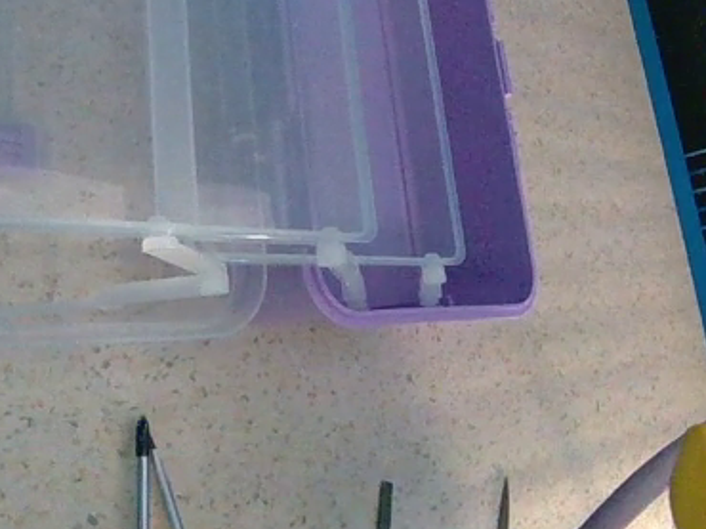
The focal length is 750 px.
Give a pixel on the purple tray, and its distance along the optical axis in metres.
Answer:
[481,115], 0.406 metres

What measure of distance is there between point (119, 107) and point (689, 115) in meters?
0.629

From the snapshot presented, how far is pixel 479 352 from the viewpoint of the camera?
46.4 centimetres

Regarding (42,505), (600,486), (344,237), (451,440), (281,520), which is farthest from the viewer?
(600,486)

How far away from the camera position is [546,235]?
0.541 metres

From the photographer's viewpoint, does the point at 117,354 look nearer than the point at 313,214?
No

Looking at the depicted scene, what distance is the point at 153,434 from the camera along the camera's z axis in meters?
0.306

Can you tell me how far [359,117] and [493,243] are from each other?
7.29 inches

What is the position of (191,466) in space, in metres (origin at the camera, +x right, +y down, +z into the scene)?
(-0.068, 0.084, 0.316)

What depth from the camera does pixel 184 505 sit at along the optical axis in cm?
31.1

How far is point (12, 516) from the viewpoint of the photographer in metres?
0.263

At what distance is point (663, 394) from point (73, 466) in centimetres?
48.1

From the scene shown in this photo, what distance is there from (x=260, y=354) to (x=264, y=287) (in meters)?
0.032

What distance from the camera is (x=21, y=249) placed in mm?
279

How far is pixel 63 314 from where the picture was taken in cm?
28.7

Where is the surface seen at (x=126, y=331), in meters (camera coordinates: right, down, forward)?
(-0.094, 0.027, 0.304)

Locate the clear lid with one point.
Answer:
(138, 20)

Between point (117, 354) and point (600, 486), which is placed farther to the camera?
point (600, 486)

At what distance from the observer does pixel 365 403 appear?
1.282ft
